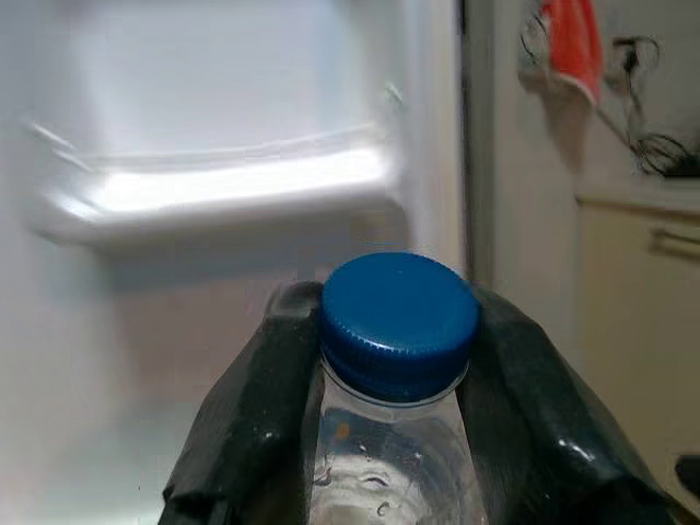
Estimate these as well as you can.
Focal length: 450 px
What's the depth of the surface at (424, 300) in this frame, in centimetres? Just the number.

7.8

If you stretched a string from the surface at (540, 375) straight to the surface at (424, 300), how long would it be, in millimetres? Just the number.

23

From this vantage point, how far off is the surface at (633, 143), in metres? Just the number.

1.038

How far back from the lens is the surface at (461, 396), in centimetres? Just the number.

9.4

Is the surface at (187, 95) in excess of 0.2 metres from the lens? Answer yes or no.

Yes.

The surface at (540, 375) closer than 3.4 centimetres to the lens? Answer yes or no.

No.

